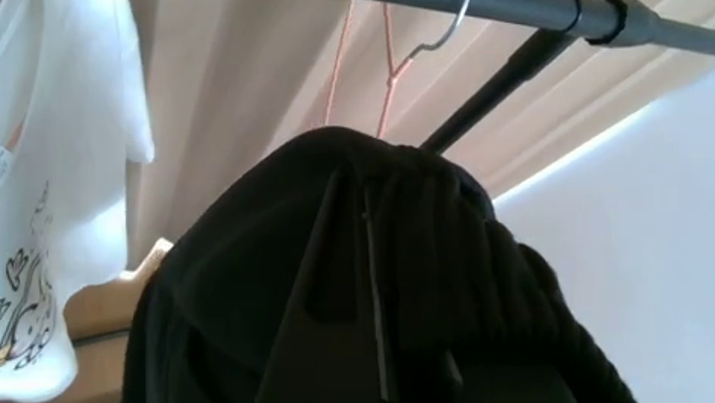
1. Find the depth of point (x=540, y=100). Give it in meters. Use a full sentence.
Looking through the camera, point (x=540, y=100) is about 1.02 meters away.
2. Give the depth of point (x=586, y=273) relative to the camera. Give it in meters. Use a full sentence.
The camera depth at point (x=586, y=273) is 1.43 meters.
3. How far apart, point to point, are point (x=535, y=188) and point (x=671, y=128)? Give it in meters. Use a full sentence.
The direct distance between point (x=535, y=188) and point (x=671, y=128) works out to 0.42 meters.
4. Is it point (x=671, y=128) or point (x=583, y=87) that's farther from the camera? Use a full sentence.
Measured from the camera, the farther of point (x=671, y=128) and point (x=583, y=87) is point (x=671, y=128).
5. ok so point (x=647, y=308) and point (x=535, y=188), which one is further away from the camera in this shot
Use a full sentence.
Comparing point (x=535, y=188) and point (x=647, y=308), the more distant object is point (x=535, y=188).
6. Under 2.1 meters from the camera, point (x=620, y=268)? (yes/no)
Yes.
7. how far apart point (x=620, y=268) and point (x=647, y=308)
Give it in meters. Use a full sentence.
The estimated distance from point (x=647, y=308) to point (x=620, y=268) is 0.12 meters.
